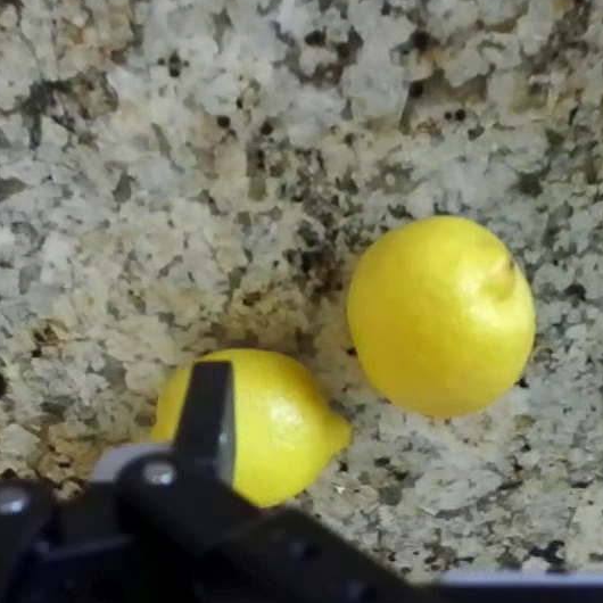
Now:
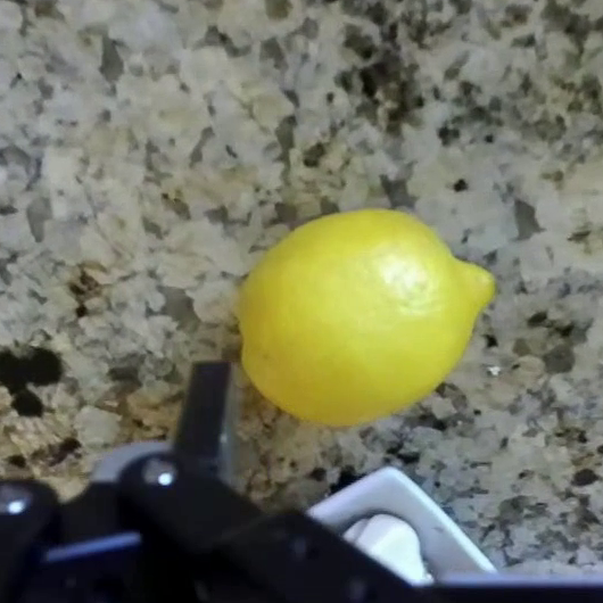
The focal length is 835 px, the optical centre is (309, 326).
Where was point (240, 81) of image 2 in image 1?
[214, 232]
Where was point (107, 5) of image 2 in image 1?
[133, 151]
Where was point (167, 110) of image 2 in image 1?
[153, 235]
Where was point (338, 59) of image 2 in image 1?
[289, 240]
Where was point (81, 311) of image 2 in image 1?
[36, 353]
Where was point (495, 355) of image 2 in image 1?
[344, 478]
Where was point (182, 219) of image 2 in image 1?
[138, 311]
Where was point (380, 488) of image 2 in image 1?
hidden
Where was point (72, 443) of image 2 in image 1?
out of view
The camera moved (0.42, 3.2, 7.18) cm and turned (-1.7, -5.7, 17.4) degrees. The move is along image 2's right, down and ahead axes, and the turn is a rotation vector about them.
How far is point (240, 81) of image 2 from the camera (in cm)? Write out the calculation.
In image 1: (214, 232)
Lens distortion: small
Corrected for the turn = (214, 232) rotated by (1.7, 5.7, -17.4) degrees = (269, 228)
Shift in y = 228 - 81 = 147 px
Pixels from centre = 228 - 326 = -98 px
Depth = (focal length * move down - pixels from centre * move ahead) / shift = (835 * 3.2 - (-98) * 7.18) / 147 = (2672 - (-703.64)) / 147 = 3375.64 / 147 = 23.0 cm
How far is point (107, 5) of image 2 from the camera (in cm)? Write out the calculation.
In image 1: (133, 151)
Lens distortion: small
Corrected for the turn = (133, 151) rotated by (1.7, 5.7, -17.4) degrees = (169, 176)
Shift in y = 176 - 5 = 171 px
Pixels from centre = 176 - 326 = -150 px
Depth = (focal length * move down - pixels from centre * move ahead) / shift = (835 * 3.2 - (-150) * 7.18) / 171 = (2672 - (-1077)) / 171 = 3749 / 171 = 21.9 cm
